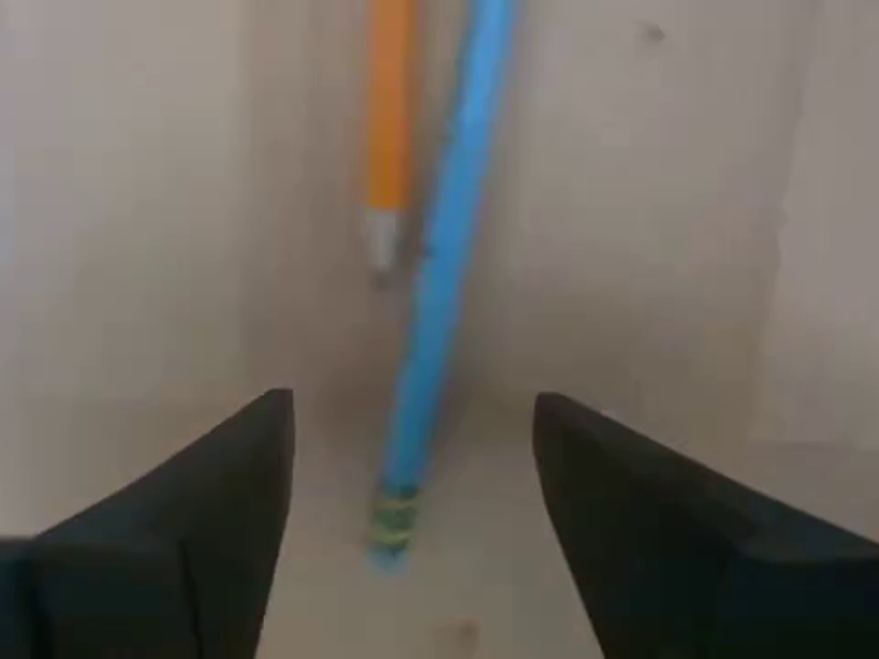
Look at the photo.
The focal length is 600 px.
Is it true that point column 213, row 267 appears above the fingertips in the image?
Yes.
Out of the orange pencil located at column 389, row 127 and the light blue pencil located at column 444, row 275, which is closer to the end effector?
The light blue pencil.
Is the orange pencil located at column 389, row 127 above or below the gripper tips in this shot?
Above.
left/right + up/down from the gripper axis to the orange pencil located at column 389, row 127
Left: 7 mm / up: 52 mm.
